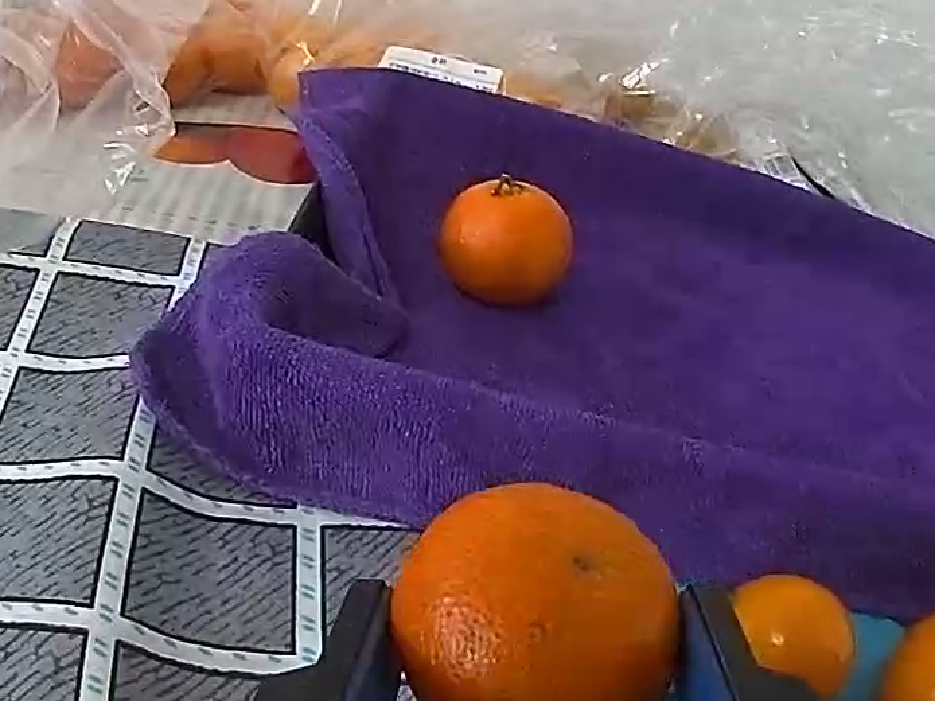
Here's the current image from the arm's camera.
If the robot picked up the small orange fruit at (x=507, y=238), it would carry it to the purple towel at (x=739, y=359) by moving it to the right in the frame.
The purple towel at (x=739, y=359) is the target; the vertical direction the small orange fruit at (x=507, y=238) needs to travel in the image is down.
